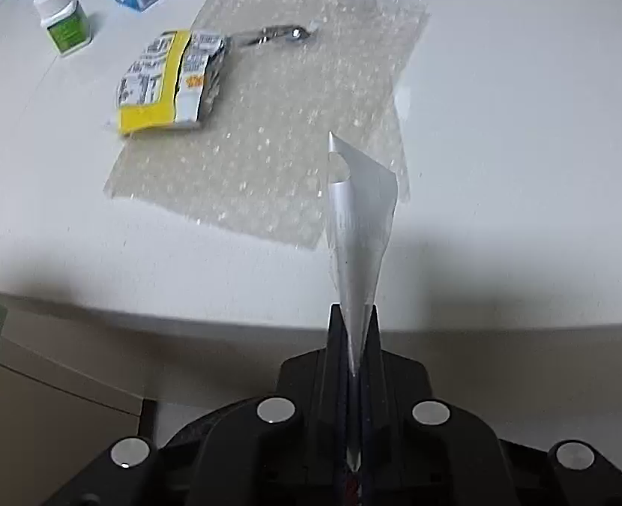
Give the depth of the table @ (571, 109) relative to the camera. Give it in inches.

10.3 in

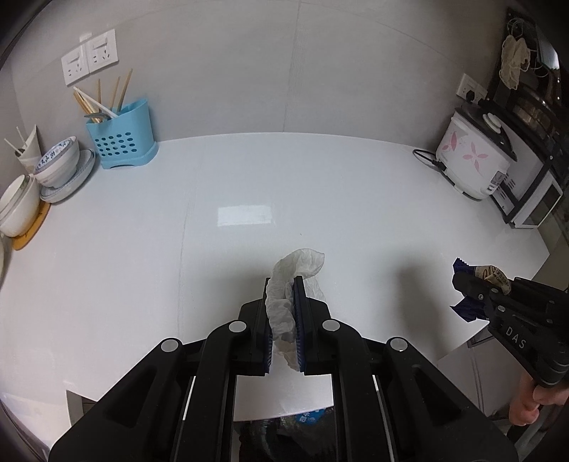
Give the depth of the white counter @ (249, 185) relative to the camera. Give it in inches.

14.7 in

